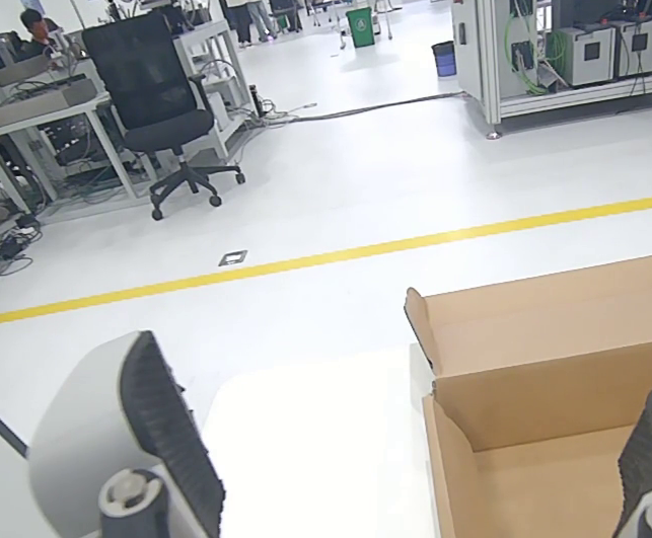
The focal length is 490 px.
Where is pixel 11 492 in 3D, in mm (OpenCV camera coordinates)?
(-365, 256, 563)

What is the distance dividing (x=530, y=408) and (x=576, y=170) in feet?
7.79

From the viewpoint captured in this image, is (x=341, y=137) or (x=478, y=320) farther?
(x=341, y=137)

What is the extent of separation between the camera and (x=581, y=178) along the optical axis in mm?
2268

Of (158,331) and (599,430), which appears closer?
(599,430)

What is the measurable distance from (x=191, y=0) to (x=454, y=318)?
4.32m

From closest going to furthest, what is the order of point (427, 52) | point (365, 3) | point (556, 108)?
point (556, 108), point (427, 52), point (365, 3)

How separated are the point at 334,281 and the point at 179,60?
1.97m

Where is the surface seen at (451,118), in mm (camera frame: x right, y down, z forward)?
(887, -1059, 3532)

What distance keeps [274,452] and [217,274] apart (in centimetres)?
203.6

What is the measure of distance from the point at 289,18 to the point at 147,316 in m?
5.56

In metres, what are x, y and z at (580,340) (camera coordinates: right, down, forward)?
(0.190, 0.051, 0.337)

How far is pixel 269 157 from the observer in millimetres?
3715

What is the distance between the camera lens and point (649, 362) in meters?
0.31

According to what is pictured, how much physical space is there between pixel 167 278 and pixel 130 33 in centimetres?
156.9

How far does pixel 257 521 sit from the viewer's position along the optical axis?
348 mm

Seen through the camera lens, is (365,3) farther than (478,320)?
Yes

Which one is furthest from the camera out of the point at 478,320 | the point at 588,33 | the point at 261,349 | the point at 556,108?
the point at 556,108

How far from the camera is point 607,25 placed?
2801 mm

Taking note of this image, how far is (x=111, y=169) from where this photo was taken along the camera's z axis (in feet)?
13.47

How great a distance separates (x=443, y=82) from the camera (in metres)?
4.31

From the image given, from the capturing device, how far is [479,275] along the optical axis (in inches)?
70.77

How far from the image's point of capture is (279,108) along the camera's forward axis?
4.66m
